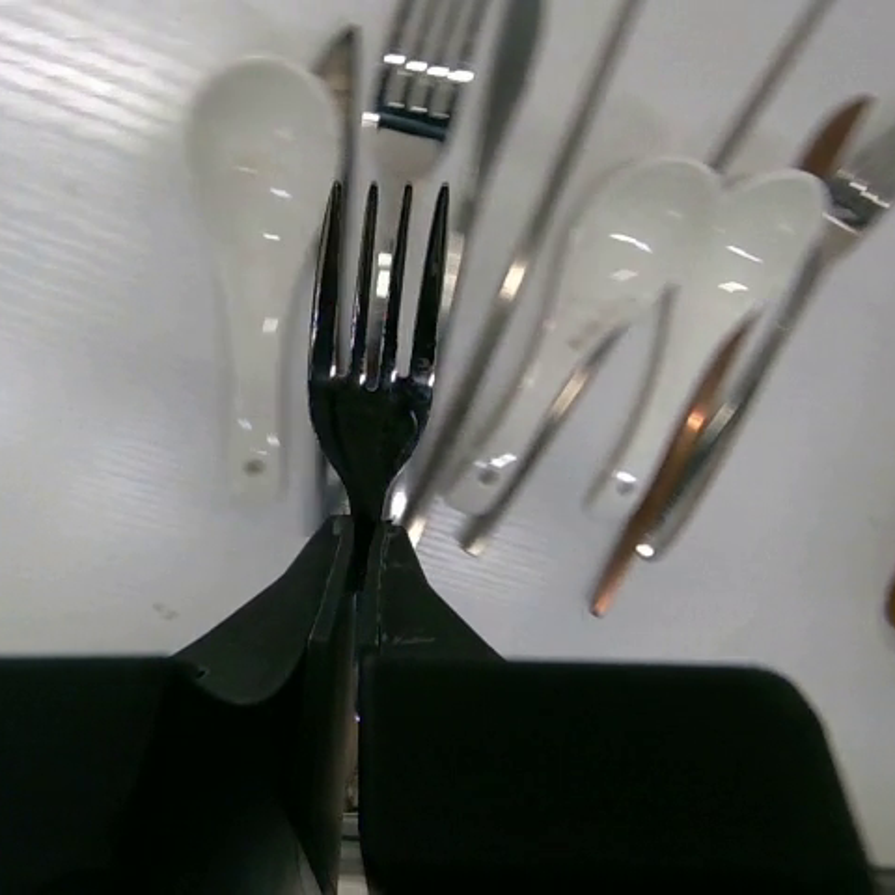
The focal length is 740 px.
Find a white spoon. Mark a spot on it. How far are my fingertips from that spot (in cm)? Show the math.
Where the fingertips would meet: at (359, 536), depth ≈ 14.9 cm
White spoon: at (263, 140), depth ≈ 19.3 cm
Ahead = object depth - fingertip depth = 19.3 - 14.9 = 4.4 cm
Right of the fingertips ≈ -2.7 cm
Down from the fingertips ≈ -10.0 cm
Distance = sqrt(ahead^2 + right^2 + down^2) = sqrt(4.4^2 + (-2.7)^2 + (-10.0)^2) = 11.3 cm
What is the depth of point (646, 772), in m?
0.031
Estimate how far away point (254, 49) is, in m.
0.200
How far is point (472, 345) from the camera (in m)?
0.247
